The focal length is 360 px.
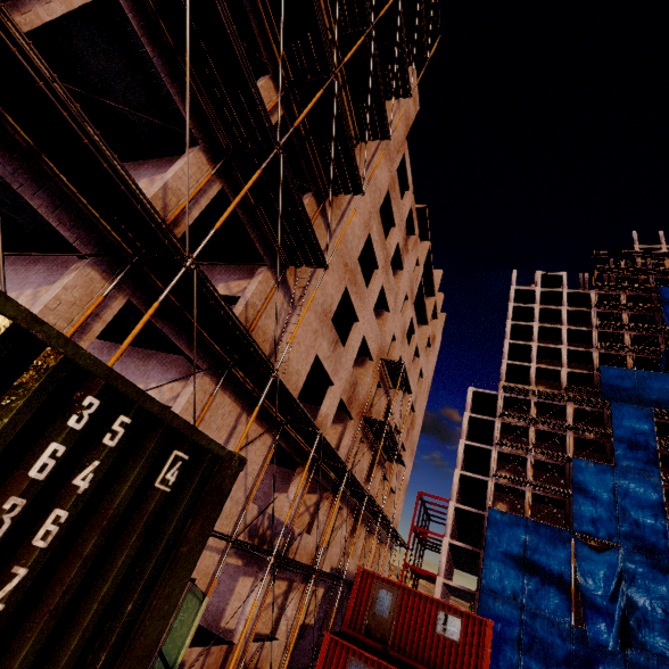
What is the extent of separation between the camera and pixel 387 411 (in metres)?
29.9

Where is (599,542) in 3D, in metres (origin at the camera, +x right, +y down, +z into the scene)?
(27.26, 21.37, 38.33)

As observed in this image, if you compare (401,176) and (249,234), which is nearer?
(249,234)

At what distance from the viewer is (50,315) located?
6274 mm

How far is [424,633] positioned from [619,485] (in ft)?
117

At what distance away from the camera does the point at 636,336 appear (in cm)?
5535

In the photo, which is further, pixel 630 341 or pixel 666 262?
pixel 666 262

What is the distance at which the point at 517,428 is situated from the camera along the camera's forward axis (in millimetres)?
48992

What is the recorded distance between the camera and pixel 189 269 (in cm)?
667

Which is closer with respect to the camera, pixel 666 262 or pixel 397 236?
pixel 397 236

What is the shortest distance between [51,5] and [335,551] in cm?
2322

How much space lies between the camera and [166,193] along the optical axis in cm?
805

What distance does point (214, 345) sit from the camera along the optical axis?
9654 mm

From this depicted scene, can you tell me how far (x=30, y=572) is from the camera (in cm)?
169

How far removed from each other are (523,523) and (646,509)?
1192cm

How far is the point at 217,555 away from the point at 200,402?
16.9 ft

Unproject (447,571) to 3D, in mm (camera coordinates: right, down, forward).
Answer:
(14425, 30277, 47375)

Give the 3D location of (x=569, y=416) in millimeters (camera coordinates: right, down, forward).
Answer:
(29764, 10393, 46759)

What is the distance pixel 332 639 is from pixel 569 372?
53.8 meters

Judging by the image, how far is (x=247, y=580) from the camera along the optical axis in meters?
17.8

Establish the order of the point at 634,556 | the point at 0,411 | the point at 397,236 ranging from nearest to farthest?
the point at 0,411 → the point at 397,236 → the point at 634,556

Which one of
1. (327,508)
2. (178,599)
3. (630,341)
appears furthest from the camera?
(630,341)

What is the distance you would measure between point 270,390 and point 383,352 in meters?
14.5
